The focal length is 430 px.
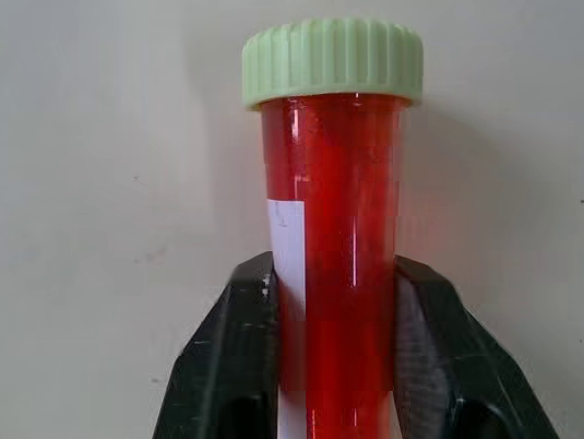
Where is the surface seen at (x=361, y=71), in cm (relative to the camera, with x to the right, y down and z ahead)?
(1.2, -2.4, 7.3)

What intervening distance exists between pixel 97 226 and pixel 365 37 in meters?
0.07

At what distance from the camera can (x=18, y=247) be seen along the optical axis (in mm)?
103

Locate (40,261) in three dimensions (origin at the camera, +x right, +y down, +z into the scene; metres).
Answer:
(-0.061, 0.010, 0.104)

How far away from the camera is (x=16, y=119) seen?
100 millimetres

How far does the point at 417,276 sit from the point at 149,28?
0.08m

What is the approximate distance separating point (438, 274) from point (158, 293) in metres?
0.06

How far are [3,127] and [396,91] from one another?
0.09 metres

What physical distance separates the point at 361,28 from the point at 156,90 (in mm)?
48

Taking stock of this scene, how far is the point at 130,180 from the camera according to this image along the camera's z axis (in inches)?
3.94

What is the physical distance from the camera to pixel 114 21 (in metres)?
0.10

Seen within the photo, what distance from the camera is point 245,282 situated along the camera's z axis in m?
0.08

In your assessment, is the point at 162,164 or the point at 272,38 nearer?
the point at 272,38

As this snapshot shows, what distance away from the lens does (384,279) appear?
0.268 ft

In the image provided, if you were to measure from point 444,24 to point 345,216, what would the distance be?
4.7cm

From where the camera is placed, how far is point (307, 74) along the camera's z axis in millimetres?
74

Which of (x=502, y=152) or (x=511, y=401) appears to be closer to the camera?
(x=511, y=401)

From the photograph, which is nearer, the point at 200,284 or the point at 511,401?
the point at 511,401

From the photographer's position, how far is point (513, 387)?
62 millimetres

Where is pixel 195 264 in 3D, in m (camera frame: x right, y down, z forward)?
(-0.021, 0.010, 0.095)

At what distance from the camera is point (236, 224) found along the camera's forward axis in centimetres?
9.2
